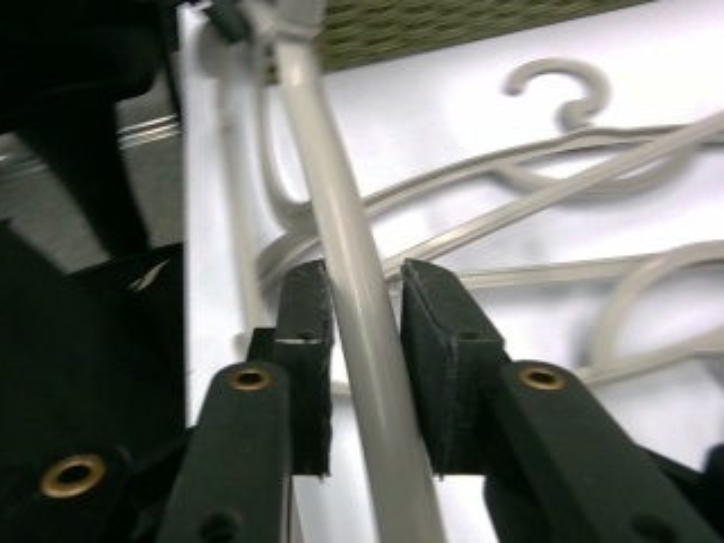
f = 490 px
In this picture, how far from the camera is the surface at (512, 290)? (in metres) 0.265 metres.
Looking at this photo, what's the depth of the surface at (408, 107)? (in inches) 14.0 inches.
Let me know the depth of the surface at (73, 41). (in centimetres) 36.8 centimetres.
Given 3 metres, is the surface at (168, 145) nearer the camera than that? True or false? True.
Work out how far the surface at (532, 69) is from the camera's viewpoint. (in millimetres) 360 millimetres.
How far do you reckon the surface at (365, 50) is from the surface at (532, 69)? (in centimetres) 12.2 centimetres.
